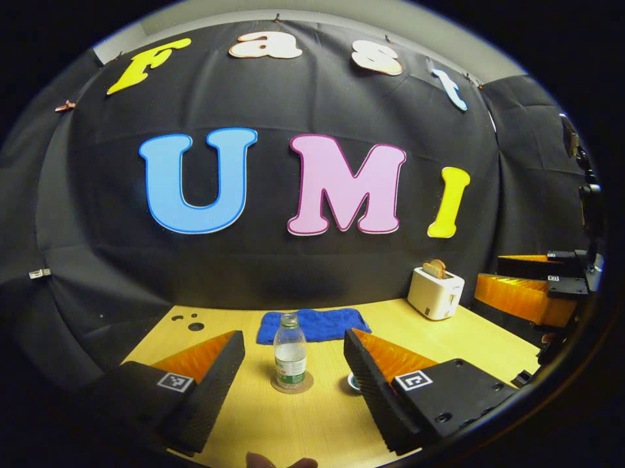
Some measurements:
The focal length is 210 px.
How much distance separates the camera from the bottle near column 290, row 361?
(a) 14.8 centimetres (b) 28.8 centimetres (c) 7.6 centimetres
(b)
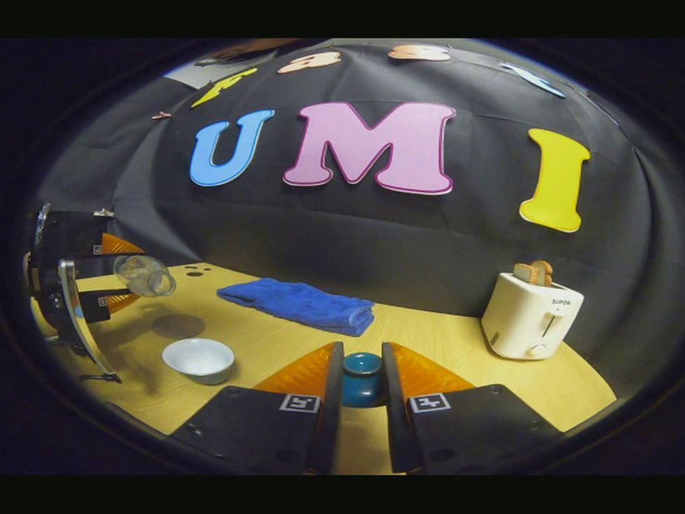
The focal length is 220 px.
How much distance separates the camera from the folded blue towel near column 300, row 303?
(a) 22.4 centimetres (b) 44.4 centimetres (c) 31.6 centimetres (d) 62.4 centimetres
(b)
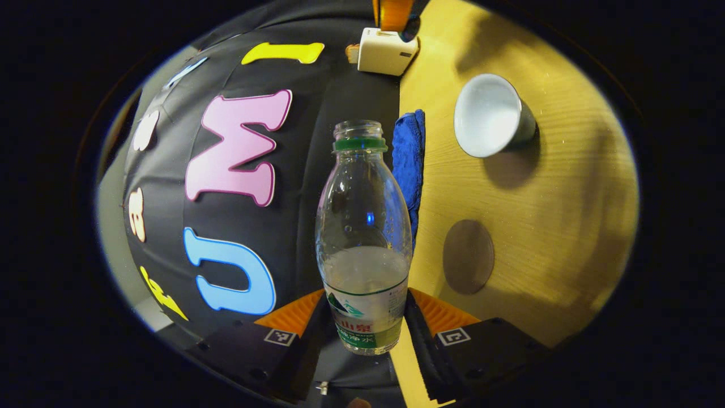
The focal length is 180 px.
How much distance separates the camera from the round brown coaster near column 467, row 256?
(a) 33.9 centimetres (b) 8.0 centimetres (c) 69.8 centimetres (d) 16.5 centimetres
(d)
